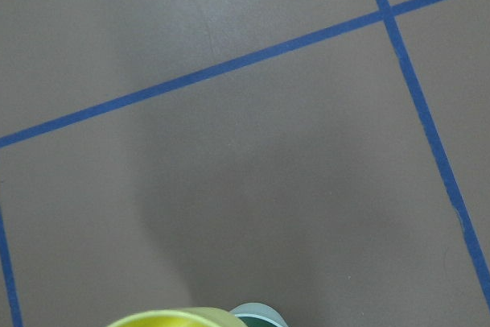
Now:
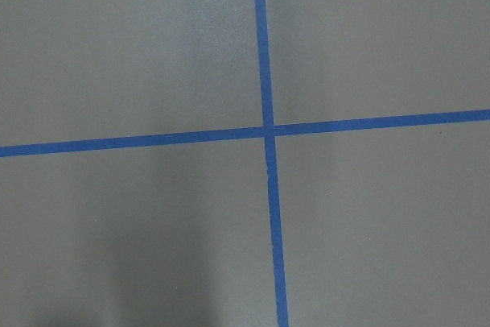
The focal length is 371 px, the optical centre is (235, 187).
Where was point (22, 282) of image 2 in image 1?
[176, 226]
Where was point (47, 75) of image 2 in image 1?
[158, 24]
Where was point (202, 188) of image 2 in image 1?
[337, 90]
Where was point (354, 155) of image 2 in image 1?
[486, 19]
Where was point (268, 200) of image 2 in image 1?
[409, 86]
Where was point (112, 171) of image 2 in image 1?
[241, 96]
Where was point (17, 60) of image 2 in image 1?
[127, 18]
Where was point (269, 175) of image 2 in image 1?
[403, 61]
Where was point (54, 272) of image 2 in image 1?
[206, 209]
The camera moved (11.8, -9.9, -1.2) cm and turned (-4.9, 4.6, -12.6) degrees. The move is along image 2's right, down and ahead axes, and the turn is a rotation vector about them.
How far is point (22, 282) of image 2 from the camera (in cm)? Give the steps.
Same point in image 1: (176, 226)
Lens distortion: small
Corrected for the turn = (176, 226) rotated by (4.9, -4.6, 12.6) degrees = (142, 177)
Parallax in x = 142 − 22 = 120 px
Pixels from centre = 142 − 235 = -93 px
Depth = (focal length × move right − pixels from centre × move ahead) ÷ parallax = (371 × 11.8 − (-93) × (-1.2)) ÷ 120 = (4377.8 − 111.6) ÷ 120 = 4266.2 ÷ 120 = 35.6 cm
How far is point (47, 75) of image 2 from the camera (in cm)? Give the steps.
Same point in image 1: (158, 24)
Lens distortion: small
Corrected for the turn = (158, 24) rotated by (4.9, -4.6, 12.6) degrees = (166, -36)
Parallax in x = 166 − 47 = 119 px
Pixels from centre = 166 − 235 = -69 px
Depth = (focal length × move right − pixels from centre × move ahead) ÷ parallax = (371 × 11.8 − (-69) × (-1.2)) ÷ 119 = (4377.8 − 82.8) ÷ 119 = 4295 ÷ 119 = 36.1 cm
